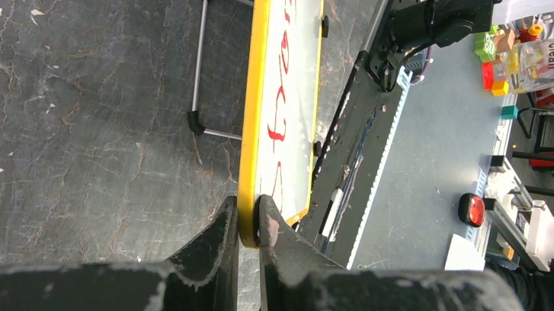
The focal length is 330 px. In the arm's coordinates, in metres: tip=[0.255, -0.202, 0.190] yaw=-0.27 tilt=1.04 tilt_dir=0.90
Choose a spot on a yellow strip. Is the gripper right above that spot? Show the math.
Yellow strip: at (246, 190)
Spot straight below the gripper: (140, 188)
Gap right in the picture ~ -0.012 m (measured in the arm's xy plane; from this camera angle, the point appears right of the landing spot)
Gap up in the picture ~ 0.007 m
Picture right, in the arm's axes = (cos(yaw), sin(yaw)) = (cos(-0.27), sin(-0.27)) = (0.964, -0.267)
Picture up, in the arm's axes = (-sin(yaw), cos(yaw)) = (0.267, 0.964)
Move = gap right * picture right + gap up * picture up = -0.012 * (0.964, -0.267) + 0.007 * (0.267, 0.964) = (-0.010, 0.010) m
Goal = tip + move = (0.255, -0.202) + (-0.010, 0.010) = (0.245, -0.192) m
Length of the move = sqrt((-0.010)**2 + 0.010**2) = 0.014 m
Lined up (within 0.02 m)? 0.014 < 0.02, so yes
